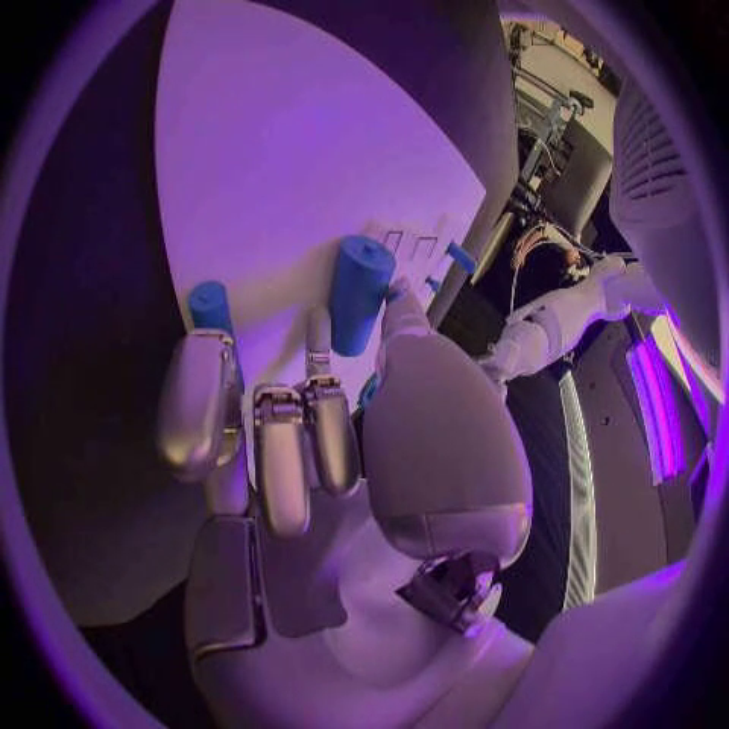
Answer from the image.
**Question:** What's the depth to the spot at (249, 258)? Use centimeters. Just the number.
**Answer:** 7.4

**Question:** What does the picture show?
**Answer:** A purple-lit, fisheye view of a robot hand with metallic fingers reaching toward blue cylinders at a pale surface, with robot parts and wiring in the background.

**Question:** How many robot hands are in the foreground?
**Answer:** Just one

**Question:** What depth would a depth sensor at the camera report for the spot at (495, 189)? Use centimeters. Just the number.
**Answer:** 29.6

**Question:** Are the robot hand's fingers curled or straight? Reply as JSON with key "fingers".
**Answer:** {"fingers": "curled"}

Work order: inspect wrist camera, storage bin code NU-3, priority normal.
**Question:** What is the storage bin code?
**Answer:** NU-3

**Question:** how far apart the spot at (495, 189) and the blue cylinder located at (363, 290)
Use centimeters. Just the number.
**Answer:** 40.9

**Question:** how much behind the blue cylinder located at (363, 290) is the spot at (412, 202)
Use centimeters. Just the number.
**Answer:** 2.8

